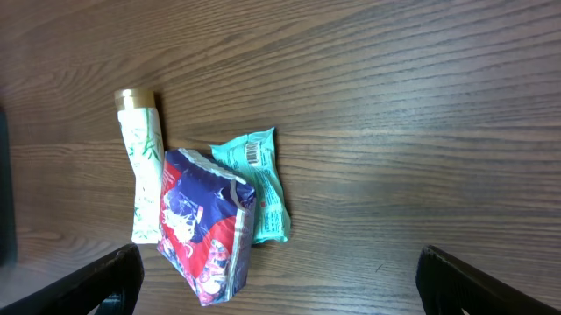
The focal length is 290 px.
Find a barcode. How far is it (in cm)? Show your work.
Position in the image: (252, 147)
Edge pixels: (252, 143), (252, 164)
Size in pixels = 164 − 143 = 21 px
Physical size ≈ 2.4 cm
Depth = focal length × physical size ÷ size in pixels = 290 × 2.4 ÷ 21 = 33.1 cm
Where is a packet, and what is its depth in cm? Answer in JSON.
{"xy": [207, 200], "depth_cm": 25.5}
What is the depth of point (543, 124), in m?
0.230
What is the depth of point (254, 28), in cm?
32.8
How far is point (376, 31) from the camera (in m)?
0.276
